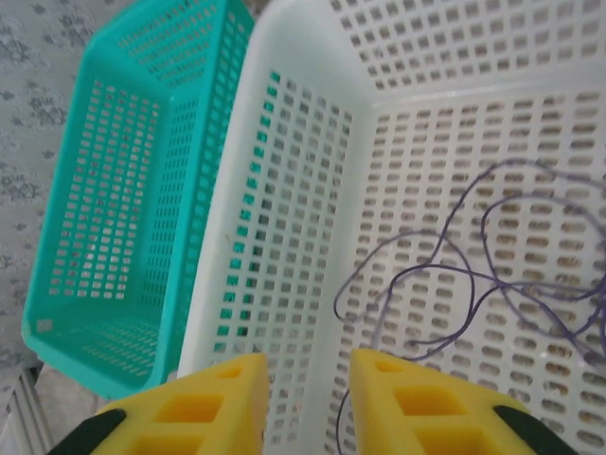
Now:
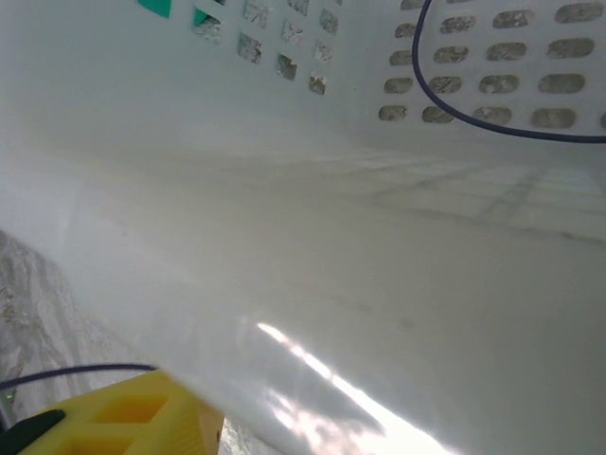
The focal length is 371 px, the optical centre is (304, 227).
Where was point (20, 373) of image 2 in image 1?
out of view
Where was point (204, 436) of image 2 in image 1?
on the gripper
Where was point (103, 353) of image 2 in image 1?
out of view
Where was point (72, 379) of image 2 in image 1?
out of view
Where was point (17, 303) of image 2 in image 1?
out of view
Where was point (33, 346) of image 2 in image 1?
out of view
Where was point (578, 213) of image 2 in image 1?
out of view
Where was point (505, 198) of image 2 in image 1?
out of view
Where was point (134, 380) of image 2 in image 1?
on the gripper
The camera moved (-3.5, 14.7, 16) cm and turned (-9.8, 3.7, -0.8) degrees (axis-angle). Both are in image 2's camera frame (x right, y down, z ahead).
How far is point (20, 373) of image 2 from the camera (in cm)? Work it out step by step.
Same point in image 1: out of view, so can't triangulate
Depth ~ 28.3 cm
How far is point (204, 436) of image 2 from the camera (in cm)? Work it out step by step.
Same point in image 1: it moves with the camera, so can't triangulate
Depth ~ 7.5 cm
